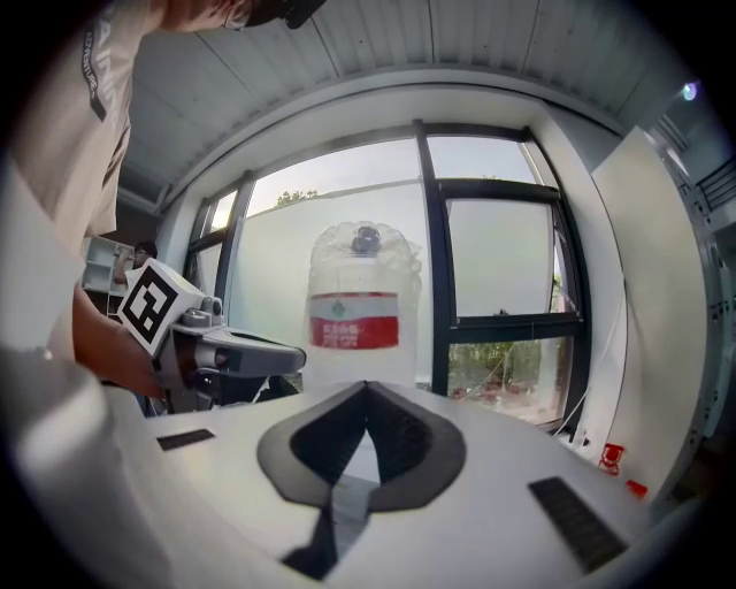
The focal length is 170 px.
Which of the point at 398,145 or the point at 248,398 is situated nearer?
the point at 248,398

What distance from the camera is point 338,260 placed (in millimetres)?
315

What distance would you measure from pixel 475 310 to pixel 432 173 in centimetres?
82.5

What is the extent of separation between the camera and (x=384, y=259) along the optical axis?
1.022 ft

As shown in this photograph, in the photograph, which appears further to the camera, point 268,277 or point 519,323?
point 268,277

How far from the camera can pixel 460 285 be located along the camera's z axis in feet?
2.845

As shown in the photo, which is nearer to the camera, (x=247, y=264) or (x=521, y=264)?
(x=521, y=264)

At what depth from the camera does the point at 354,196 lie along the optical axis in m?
1.077

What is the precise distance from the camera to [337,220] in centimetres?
108.3

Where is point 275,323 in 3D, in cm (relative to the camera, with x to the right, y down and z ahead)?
(-66.0, 20.1, 111.9)

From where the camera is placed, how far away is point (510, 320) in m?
0.717

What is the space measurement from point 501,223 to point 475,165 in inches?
19.71

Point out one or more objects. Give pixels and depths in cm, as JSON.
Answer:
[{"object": "bottle", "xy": [358, 305], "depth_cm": 29.2}]

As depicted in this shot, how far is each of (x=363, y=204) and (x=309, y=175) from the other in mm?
626

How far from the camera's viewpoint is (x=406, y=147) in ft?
3.438

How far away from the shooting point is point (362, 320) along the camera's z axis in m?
0.289

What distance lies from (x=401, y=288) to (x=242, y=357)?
267 millimetres

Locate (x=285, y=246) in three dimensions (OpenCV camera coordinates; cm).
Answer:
(-61.3, -35.4, 117.1)
